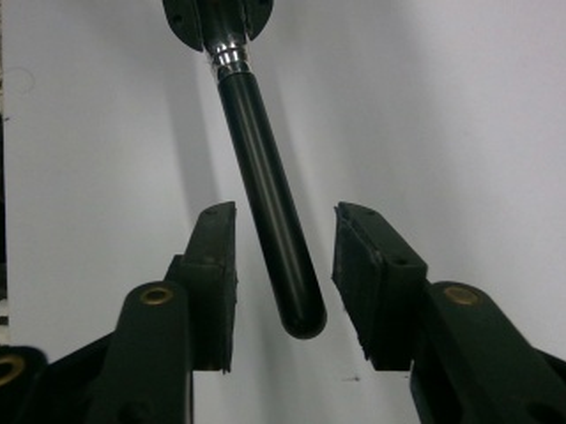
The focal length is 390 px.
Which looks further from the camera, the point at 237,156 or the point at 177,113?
the point at 177,113

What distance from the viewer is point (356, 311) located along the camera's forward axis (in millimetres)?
85

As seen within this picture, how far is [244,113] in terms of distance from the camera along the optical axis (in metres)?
0.103

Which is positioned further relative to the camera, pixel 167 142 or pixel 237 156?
pixel 167 142

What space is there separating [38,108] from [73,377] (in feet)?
0.428

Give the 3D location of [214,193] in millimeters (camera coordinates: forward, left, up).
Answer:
(146, 26, 7)

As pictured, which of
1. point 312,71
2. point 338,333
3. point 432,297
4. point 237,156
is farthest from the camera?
point 312,71

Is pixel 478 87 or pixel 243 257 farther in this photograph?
pixel 478 87

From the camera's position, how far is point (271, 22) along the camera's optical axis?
164 millimetres

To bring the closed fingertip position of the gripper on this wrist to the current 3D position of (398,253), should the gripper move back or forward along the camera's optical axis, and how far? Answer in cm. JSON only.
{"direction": "back", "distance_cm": 3.8}

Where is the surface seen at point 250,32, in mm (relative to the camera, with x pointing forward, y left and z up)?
(118, 10, 55)

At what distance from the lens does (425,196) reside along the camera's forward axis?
0.151m

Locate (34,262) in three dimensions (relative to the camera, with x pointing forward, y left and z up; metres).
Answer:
(0.135, 0.092, -0.019)

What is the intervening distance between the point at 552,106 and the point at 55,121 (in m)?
0.201

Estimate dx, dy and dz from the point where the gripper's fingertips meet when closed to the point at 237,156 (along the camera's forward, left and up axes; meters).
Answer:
(-0.009, 0.013, 0.021)

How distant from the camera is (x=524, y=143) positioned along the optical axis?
158 millimetres

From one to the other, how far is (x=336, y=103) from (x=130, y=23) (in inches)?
3.75

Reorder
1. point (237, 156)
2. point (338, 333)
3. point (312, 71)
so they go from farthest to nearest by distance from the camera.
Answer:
1. point (312, 71)
2. point (338, 333)
3. point (237, 156)

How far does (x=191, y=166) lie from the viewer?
0.484 ft

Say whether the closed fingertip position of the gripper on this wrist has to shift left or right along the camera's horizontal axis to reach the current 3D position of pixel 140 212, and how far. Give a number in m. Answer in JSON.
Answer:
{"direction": "left", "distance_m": 0.054}

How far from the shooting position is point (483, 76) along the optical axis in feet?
0.538

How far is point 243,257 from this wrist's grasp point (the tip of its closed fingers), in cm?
3.4

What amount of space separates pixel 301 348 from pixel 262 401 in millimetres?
22

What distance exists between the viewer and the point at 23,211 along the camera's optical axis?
0.457 feet

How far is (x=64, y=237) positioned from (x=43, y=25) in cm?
9.5

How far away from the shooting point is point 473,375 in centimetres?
5.3
